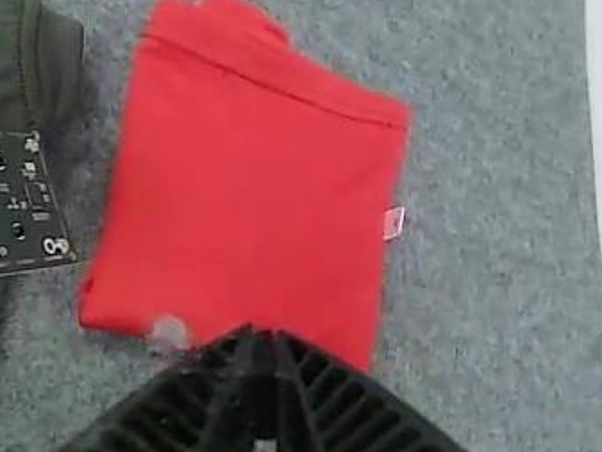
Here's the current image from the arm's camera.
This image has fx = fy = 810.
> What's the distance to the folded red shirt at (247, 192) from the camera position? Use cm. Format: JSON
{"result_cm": 39.1}
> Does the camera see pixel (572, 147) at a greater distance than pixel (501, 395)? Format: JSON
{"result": true}
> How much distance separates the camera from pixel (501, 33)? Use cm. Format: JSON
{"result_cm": 56.9}
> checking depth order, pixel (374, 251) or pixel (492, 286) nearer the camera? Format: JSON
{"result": "pixel (374, 251)"}
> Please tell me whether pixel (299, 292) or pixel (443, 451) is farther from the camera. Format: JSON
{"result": "pixel (299, 292)"}
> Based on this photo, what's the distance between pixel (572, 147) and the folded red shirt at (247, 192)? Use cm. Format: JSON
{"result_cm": 29.5}
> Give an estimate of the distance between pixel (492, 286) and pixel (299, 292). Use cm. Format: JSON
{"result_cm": 16.7}
